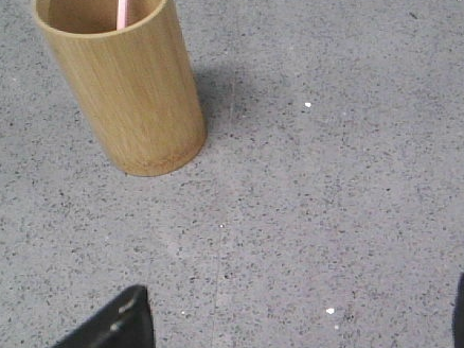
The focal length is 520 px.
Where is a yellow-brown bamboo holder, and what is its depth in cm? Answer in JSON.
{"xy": [129, 73], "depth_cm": 31.0}
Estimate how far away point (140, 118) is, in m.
0.340
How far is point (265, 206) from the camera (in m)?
0.375
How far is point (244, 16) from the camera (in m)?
0.506
